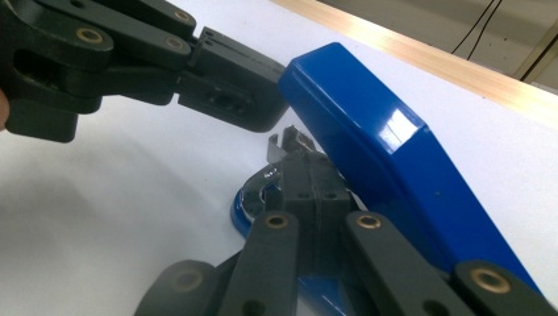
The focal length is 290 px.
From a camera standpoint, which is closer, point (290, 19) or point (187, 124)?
point (187, 124)

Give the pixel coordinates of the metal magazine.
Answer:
[286,140]

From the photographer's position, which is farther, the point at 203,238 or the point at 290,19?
the point at 290,19

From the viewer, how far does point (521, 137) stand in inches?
7.40

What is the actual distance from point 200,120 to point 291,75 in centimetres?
11.3

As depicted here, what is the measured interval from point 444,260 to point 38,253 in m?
0.152

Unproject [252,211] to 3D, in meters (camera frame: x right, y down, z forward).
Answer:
(-0.011, 0.023, 0.123)

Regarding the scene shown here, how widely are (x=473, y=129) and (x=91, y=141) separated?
0.789ft

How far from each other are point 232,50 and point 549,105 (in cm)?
29.7

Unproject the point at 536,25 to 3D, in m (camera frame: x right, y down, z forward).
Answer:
(0.885, -0.453, 0.979)

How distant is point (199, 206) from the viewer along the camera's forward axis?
140 mm

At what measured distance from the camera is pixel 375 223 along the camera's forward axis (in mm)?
61

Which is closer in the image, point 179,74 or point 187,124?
point 179,74

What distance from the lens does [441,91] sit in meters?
0.219

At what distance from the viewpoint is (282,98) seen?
108mm

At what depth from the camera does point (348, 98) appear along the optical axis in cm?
7.6

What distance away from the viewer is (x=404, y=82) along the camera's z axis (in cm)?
22.5

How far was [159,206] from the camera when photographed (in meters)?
0.139
